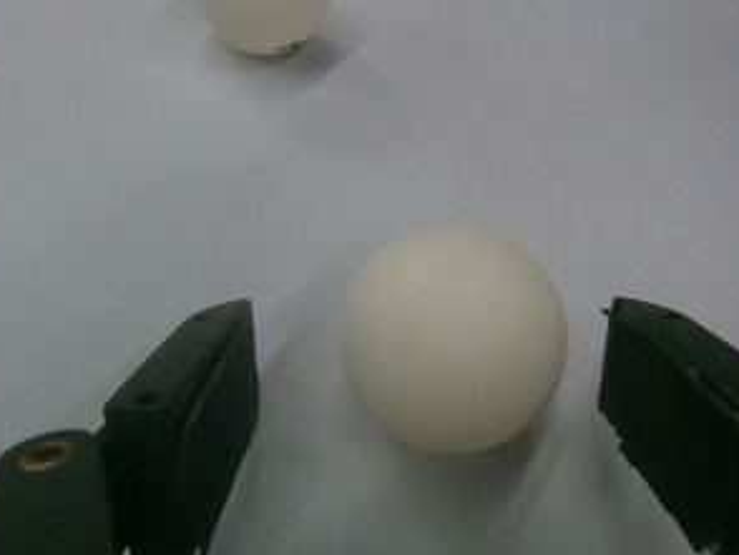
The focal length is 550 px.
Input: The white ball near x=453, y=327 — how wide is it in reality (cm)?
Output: Roughly 3.7 centimetres.
